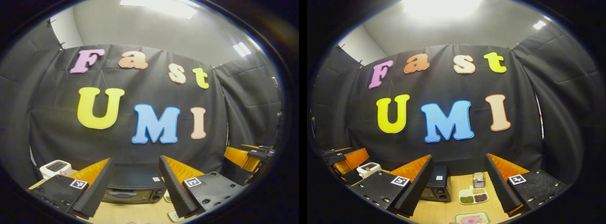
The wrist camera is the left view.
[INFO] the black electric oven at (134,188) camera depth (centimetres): 30.0
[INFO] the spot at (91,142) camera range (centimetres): 58.4
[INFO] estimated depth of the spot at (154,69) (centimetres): 81.5
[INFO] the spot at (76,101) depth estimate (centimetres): 59.7
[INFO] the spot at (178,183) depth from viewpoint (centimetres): 7.0
